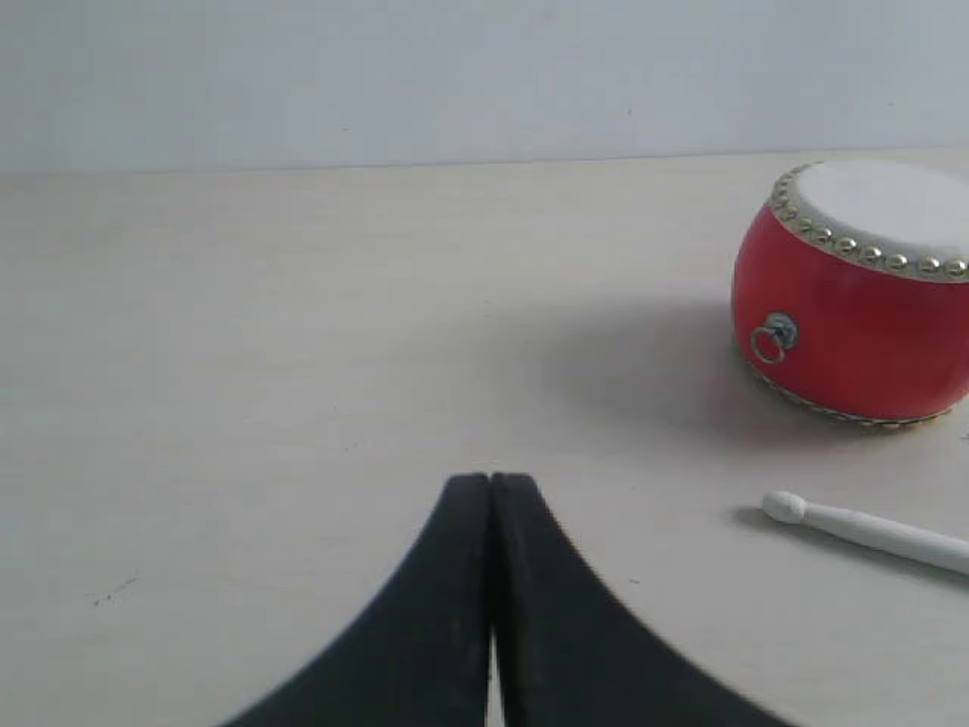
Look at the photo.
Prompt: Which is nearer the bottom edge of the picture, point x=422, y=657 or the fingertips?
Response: Point x=422, y=657 is nearer the bottom of the picture than the fingertips.

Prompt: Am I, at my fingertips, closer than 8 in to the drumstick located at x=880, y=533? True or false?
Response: False.

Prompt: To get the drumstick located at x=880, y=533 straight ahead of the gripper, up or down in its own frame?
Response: The gripper should go down.

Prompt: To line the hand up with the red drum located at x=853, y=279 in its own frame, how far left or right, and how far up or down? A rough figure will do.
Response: Shift 17 cm right and 3 cm down.

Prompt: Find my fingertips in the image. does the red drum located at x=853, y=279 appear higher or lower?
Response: In the image, the red drum located at x=853, y=279 appears higher than the fingertips.

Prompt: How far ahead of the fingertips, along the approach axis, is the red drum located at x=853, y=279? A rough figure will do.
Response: 23 cm along the approach axis.

